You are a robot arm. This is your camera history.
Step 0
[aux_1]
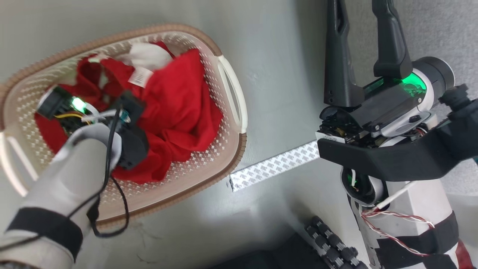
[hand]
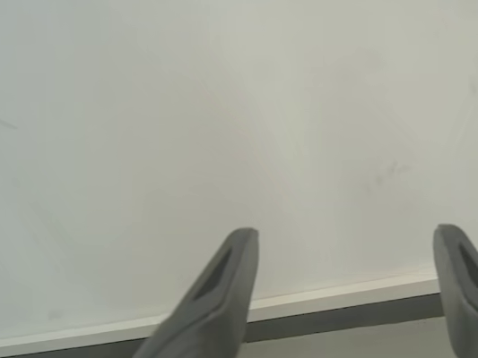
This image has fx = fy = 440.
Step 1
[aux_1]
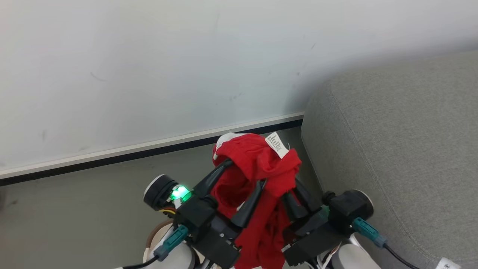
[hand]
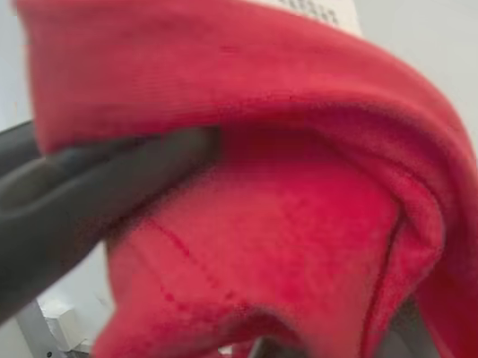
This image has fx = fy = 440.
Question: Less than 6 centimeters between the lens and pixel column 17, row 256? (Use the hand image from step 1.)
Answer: No

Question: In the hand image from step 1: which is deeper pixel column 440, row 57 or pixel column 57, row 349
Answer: pixel column 57, row 349

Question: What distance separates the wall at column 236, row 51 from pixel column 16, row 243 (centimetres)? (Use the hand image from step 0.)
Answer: 36.7

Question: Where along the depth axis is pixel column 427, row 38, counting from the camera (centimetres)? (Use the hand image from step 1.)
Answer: 48.5

